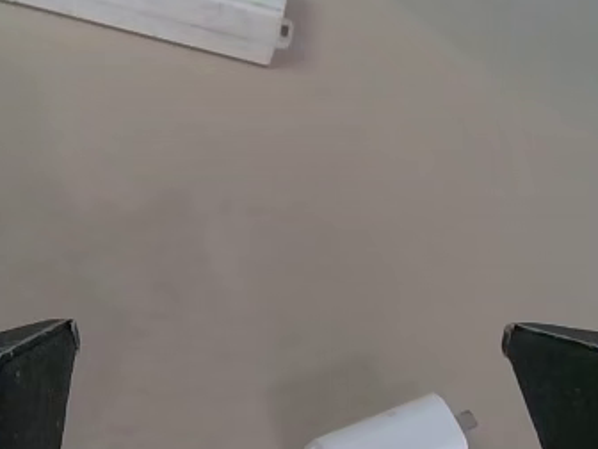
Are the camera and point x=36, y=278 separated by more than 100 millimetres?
Yep
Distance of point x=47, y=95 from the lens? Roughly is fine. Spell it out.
Two hundred ninety-nine millimetres
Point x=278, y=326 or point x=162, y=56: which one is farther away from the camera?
Point x=162, y=56
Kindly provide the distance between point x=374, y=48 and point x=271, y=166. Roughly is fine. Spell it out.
One hundred eight millimetres
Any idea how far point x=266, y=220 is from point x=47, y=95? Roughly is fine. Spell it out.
One hundred nine millimetres
